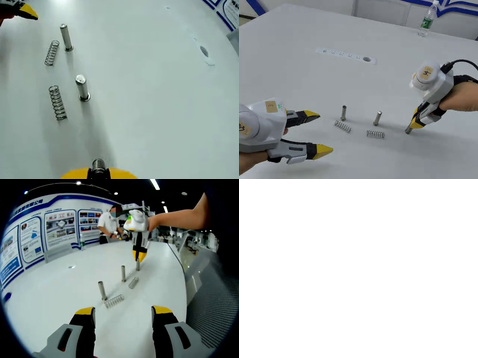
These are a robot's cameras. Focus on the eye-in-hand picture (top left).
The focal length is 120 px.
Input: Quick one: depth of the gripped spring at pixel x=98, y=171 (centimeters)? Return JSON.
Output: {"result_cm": 9.5}
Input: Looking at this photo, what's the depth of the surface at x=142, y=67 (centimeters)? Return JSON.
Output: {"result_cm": 21.6}
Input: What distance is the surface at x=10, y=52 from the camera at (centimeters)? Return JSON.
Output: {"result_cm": 18.3}
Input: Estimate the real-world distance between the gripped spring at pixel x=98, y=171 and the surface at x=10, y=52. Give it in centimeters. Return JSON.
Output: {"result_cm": 29.7}
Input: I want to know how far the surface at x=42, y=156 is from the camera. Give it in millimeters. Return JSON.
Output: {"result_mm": 127}
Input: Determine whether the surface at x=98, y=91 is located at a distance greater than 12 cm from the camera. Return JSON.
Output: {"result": true}
